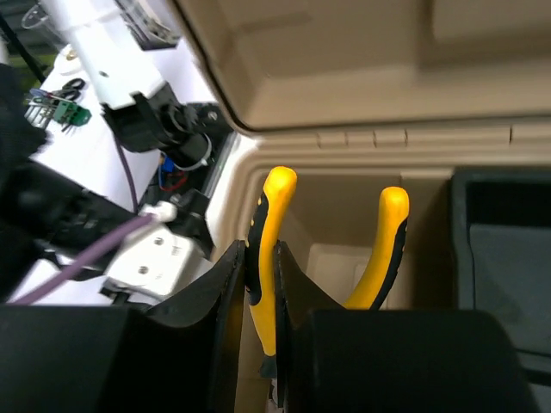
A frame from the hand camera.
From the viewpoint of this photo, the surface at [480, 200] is 203 mm away.
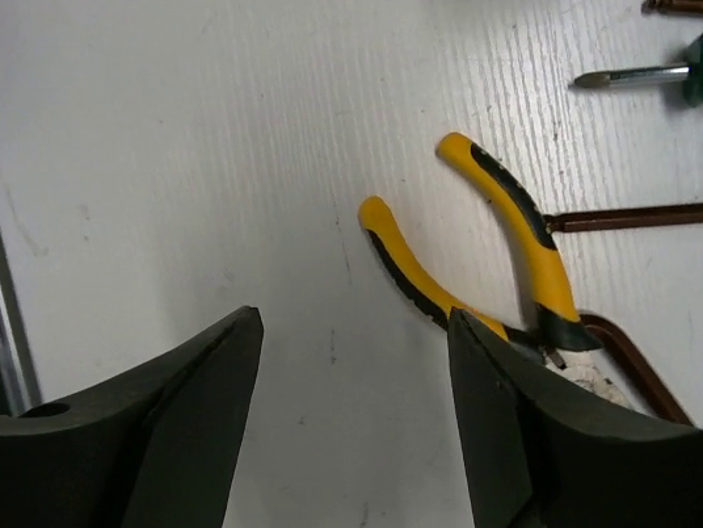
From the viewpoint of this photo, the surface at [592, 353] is 204 mm away.
